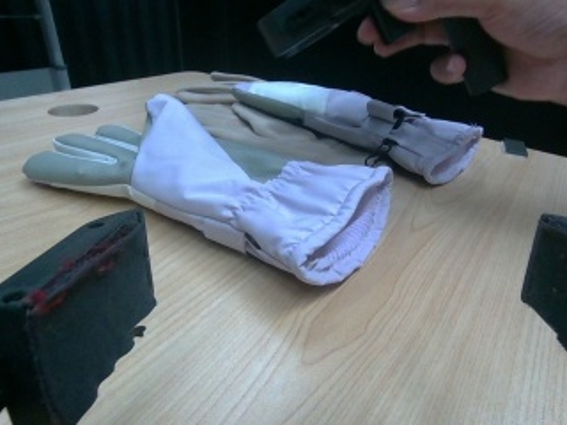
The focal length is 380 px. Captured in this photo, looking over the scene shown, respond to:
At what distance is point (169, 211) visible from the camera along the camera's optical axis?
22.7 centimetres

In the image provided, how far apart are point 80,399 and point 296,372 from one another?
9.7 centimetres

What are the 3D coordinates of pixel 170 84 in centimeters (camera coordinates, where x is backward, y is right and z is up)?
(-55.6, -16.1, 18.5)

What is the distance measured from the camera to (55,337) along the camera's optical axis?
0.063 meters

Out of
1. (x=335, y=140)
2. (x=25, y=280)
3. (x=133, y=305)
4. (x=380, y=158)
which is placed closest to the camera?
(x=25, y=280)

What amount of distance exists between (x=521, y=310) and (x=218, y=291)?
152 millimetres

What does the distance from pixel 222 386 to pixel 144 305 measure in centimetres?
7.1

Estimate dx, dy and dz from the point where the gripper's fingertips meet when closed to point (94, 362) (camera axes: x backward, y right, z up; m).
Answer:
(0.039, -0.051, -0.022)

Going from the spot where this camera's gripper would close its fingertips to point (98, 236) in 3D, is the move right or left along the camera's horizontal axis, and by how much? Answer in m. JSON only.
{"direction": "left", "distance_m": 0.052}

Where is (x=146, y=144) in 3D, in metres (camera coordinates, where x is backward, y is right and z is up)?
(-0.246, -0.087, 0.043)

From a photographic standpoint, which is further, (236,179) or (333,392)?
(236,179)

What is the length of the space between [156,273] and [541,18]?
9.47 inches

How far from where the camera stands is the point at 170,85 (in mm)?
549

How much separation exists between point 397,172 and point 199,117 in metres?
0.196

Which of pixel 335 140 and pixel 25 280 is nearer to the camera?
pixel 25 280

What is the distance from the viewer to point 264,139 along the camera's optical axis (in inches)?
13.76

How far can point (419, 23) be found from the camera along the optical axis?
0.771 feet

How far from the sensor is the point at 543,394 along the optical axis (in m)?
0.147

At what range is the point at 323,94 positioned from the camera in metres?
0.355

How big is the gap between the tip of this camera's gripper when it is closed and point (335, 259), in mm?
81

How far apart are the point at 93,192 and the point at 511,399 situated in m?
0.256

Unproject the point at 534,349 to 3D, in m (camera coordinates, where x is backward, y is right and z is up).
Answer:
(-0.166, 0.113, -0.062)

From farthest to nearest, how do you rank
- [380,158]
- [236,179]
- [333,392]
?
[380,158] → [236,179] → [333,392]

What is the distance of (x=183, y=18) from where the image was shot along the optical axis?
851 mm

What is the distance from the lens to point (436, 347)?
16.5 centimetres

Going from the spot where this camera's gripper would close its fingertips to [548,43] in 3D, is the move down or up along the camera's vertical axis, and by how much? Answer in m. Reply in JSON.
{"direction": "up", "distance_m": 0.098}

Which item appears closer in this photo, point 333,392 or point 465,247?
point 333,392
